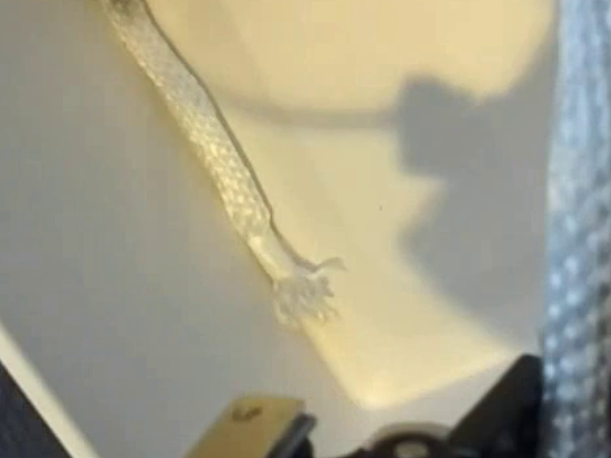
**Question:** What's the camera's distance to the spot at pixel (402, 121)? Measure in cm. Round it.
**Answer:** 36 centimeters.

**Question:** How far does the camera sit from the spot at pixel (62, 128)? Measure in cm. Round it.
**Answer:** 30 centimeters.

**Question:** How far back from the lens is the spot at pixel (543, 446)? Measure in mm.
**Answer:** 143 millimeters.

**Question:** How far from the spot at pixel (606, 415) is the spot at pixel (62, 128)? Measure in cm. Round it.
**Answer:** 20 centimeters.

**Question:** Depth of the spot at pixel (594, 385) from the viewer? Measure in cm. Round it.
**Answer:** 14 centimeters.

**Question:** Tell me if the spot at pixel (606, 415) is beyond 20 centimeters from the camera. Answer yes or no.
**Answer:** No.

